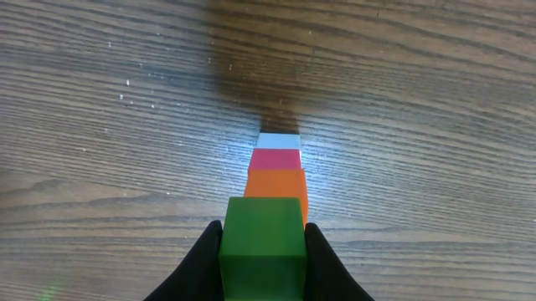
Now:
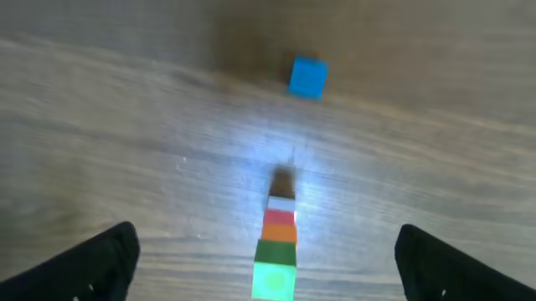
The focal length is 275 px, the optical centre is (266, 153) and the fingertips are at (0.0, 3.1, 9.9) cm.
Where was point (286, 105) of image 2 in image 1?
out of view
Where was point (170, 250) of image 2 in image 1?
[132, 213]
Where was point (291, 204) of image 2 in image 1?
[293, 139]
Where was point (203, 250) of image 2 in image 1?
[177, 211]
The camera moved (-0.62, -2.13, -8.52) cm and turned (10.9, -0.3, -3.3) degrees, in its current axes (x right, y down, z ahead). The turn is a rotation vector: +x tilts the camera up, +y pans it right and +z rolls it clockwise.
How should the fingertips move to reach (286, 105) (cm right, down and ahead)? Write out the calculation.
In image 1: out of view, so can't triangulate
Depth by eye ≈ 24.5 cm
Right of the camera = (x - centre x) · depth / focal length = (286 - 266) · 24.5 / 275 = 1.8 cm
Down from the camera = (y - centre y) · depth / focal length = (105 - 153) · 24.5 / 275 = -4.3 cm
Offset = (right, down, depth) - fingertips = (1.8, -4.3, 24.5) - (0.0, 3.1, 9.9) = (1.8, -7.4, 14.6) cm
Would the fingertips close on that exact spot? no
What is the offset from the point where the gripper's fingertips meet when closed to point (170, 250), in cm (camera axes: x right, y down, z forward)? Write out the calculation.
In image 1: (132, 213)
Lens distortion: small
Without the rotation = (132, 213) rotated by (-10.9, 0.3, 3.3) degrees = (121, 262)
Parallax in x = 121 - 170 = -49 px
Pixels from centre = 121 - 266 = -145 px
Depth = (focal length · move right - pixels from centre · move ahead) / parallax = (275 · (-0.62) - (-145) · (-8.52)) / (-49) = (-170.5 - 1235.4) / (-49) = -1405.9 / (-49) = 28.7 cm
Right of the camera ≈ -10.2 cm
Down from the camera ≈ 10.2 cm
Offset = (right, down, depth) - fingertips = (-10.2, 10.2, 28.7) - (0.0, 3.1, 9.9) = (-10.2, 7.1, 18.8) cm
Would the fingertips close on that exact spot? no
